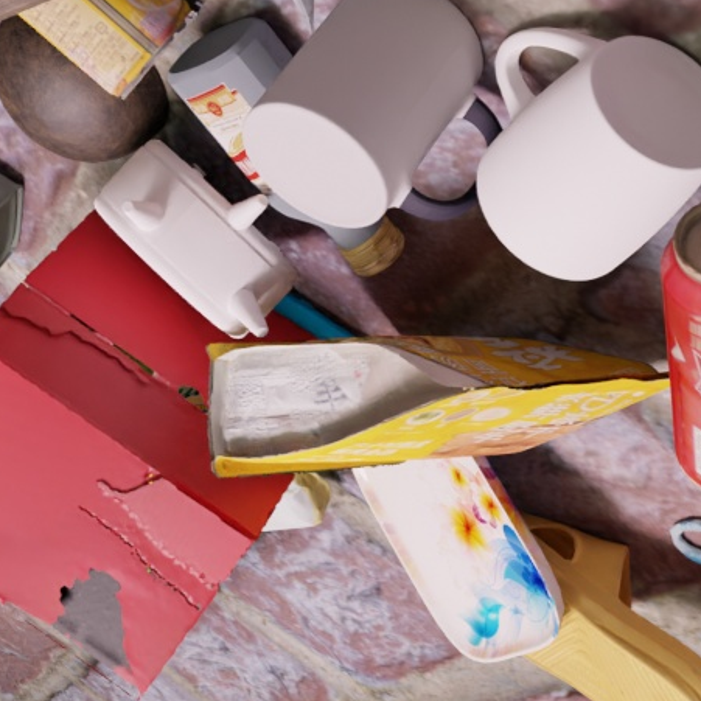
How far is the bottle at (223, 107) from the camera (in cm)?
79.5
